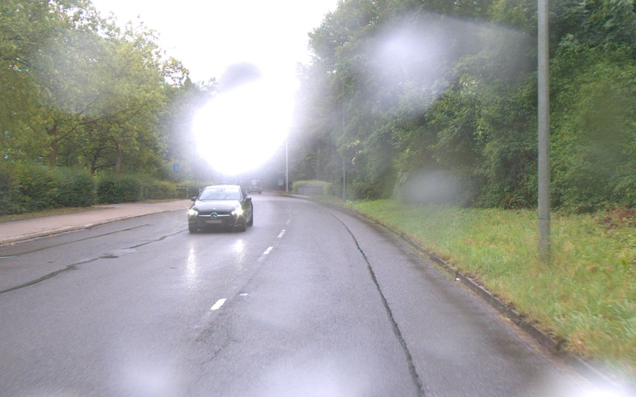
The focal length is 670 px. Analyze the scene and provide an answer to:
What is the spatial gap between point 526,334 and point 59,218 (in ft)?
83.2

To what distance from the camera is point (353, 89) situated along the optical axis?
41.9m

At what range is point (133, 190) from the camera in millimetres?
46793

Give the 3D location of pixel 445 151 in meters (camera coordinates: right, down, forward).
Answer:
(5.32, -1.85, 27.62)

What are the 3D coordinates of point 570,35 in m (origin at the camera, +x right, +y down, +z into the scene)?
(7.25, -4.45, 18.73)

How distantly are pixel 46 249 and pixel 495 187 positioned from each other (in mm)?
13841

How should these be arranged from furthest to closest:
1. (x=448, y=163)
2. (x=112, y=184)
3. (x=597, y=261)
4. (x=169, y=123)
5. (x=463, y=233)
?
1. (x=169, y=123)
2. (x=112, y=184)
3. (x=448, y=163)
4. (x=463, y=233)
5. (x=597, y=261)

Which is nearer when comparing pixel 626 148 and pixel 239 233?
pixel 626 148

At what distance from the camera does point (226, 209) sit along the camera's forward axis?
70.8 feet

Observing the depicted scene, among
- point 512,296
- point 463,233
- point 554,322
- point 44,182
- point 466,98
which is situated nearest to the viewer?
point 554,322

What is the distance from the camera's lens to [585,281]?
8.37m

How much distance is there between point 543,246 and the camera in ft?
30.1

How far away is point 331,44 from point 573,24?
31977mm

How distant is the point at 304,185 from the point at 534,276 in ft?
215

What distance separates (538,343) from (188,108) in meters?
43.6

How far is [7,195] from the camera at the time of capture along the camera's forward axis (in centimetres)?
2823

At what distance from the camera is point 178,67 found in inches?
1913

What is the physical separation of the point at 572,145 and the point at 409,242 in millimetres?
5227

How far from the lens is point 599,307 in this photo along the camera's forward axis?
6.38 metres

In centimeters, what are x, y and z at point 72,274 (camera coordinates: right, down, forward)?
(-409, 121, 1137)

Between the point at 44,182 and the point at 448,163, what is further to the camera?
the point at 44,182

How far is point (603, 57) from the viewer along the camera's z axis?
18.5m
